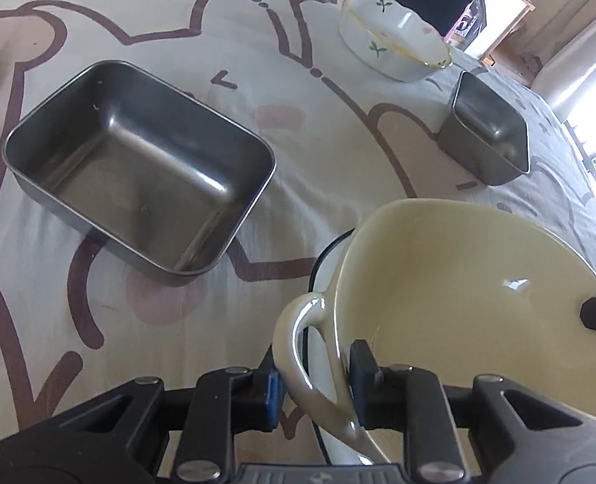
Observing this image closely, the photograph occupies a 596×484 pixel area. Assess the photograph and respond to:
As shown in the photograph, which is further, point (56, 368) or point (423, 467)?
point (56, 368)

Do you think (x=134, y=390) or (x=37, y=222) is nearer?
(x=134, y=390)

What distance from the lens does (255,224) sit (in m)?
0.262

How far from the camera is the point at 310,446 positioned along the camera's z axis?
0.668 feet

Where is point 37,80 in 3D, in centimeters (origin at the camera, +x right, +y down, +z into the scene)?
(-19.7, -12.2, 24.7)

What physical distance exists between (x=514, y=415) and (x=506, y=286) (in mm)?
152

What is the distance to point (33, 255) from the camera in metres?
0.194

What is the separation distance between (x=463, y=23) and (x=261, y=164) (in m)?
2.314

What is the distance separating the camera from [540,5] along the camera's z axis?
7.166 feet

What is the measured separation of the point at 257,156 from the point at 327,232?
75 mm

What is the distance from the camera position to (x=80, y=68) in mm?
269

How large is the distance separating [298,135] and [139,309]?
0.186 meters

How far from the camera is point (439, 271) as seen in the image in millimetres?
199

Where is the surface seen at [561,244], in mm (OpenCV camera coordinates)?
(148, 0, 198)

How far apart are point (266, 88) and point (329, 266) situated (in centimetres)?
19.3

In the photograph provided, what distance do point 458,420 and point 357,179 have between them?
0.252 m

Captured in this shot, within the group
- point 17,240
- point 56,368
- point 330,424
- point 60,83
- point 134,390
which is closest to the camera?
point 134,390

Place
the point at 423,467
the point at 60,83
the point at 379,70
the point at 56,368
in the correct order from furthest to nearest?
the point at 379,70
the point at 60,83
the point at 56,368
the point at 423,467

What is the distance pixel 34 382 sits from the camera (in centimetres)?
16.4

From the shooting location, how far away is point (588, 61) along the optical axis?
2005 mm

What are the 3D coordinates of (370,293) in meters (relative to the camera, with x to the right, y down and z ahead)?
(0.031, 0.022, 0.175)

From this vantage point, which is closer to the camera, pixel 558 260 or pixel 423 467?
pixel 423 467

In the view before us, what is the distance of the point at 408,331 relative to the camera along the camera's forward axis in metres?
0.188
